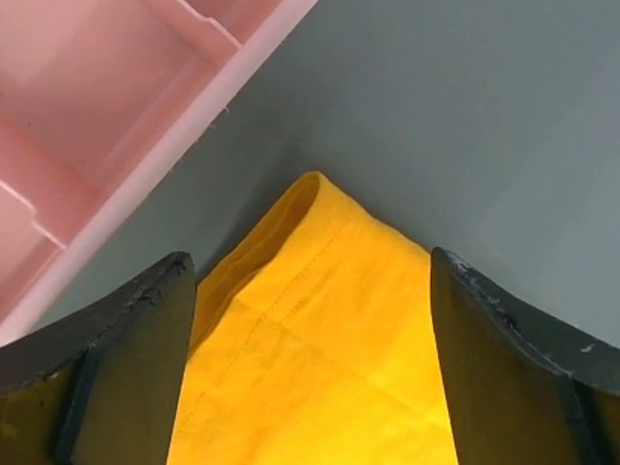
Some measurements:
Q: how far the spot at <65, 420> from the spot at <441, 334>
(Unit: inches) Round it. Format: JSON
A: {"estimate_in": 3}
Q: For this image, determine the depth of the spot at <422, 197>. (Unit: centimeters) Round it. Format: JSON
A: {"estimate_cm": 23}
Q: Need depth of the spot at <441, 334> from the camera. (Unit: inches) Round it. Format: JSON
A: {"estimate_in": 5}
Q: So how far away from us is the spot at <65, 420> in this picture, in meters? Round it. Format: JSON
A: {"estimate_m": 0.08}
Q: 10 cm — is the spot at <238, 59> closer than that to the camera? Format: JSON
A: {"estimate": false}
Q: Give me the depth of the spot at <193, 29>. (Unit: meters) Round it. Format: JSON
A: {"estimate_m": 0.20}
